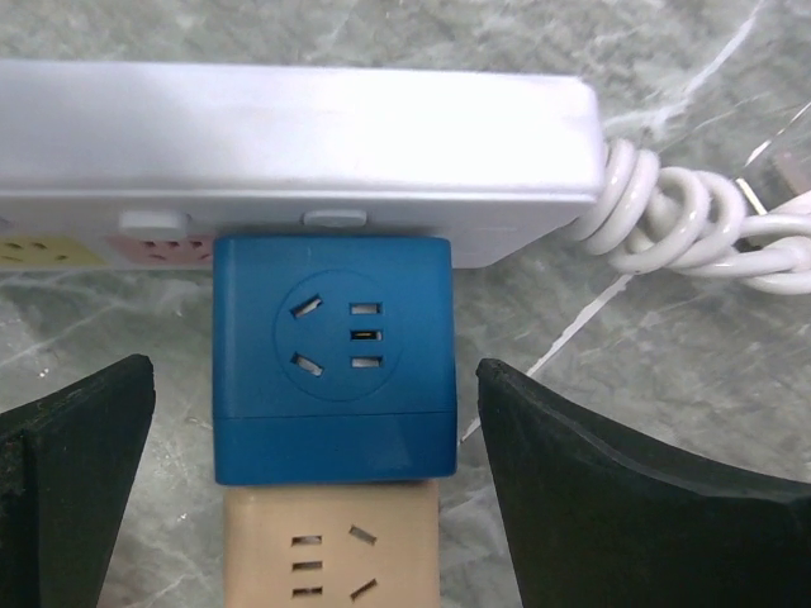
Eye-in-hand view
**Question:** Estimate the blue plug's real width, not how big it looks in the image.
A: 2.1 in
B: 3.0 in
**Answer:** A

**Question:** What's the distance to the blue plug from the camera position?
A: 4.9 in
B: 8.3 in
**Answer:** A

